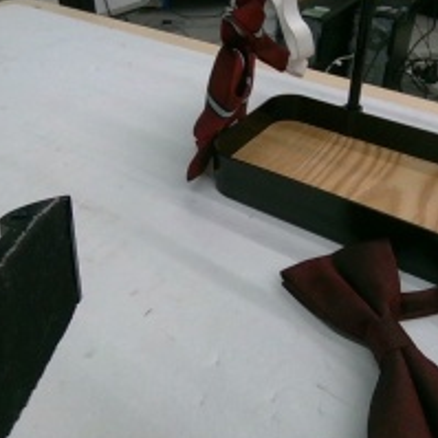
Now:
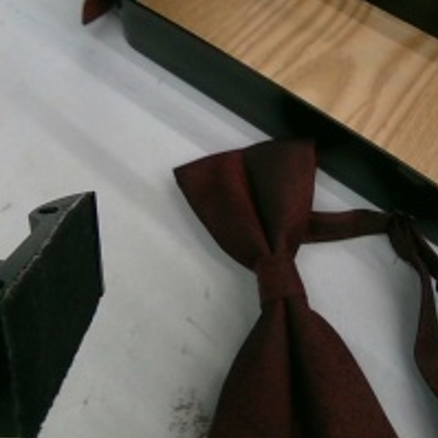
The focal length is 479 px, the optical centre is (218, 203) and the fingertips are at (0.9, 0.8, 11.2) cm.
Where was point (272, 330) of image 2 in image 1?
[397, 371]
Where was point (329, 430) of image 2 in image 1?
out of view
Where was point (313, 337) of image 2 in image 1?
[433, 375]
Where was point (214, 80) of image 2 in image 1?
[297, 208]
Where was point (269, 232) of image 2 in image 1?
[372, 303]
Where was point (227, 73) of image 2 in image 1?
[303, 204]
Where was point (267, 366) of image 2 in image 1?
[402, 399]
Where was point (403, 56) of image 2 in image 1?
[435, 183]
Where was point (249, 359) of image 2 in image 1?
[385, 398]
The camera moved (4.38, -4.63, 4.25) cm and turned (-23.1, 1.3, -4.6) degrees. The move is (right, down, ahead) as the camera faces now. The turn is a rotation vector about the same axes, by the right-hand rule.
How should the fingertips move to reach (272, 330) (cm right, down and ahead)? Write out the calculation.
Same point in image 1: (397, 371)
Lens distortion: small
Without the rotation = (397, 371) rotated by (23.1, -1.3, 4.6) degrees = (369, 183)
Parallax in y = 183 - 330 = -147 px
Pixels from centre = 183 - 203 = -20 px
Depth = (focal length × move down - pixels from centre × move ahead) / parallax = (479 × (-4.63) - (-20) × 4.25) / (-147) = (-2217.77 - (-85)) / (-147) = -2132.77 / (-147) = 14.5 cm
Right of the camera = (x - centre x) × depth / focal length = (272 - 218) × 14.5 / 479 = 1.6 cm
Down from the camera = (y - centre y) × depth / focal length = (330 - 203) × 14.5 / 479 = 3.8 cm
Offset = (right, down, depth) - fingertips = (1.6, 3.8, 14.5) - (0.9, 0.8, 11.2) = (0.7, 3.0, 3.3) cm
Between the fingers? no
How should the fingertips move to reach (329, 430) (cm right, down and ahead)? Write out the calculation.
Same point in image 1: out of view, so can't triangulate
Depth by eye ≈ 13.7 cm
Right of the camera = (x - centre x) × depth / focal length = (329 - 218) × 13.7 / 479 = 3.2 cm
Down from the camera = (y - centre y) × depth / focal length = (430 - 203) × 13.7 / 479 = 6.5 cm
Offset = (right, down, depth) - fingertips = (3.2, 6.5, 13.7) - (0.9, 0.8, 11.2) = (2.3, 5.7, 2.5) cm
Between the fingers? no
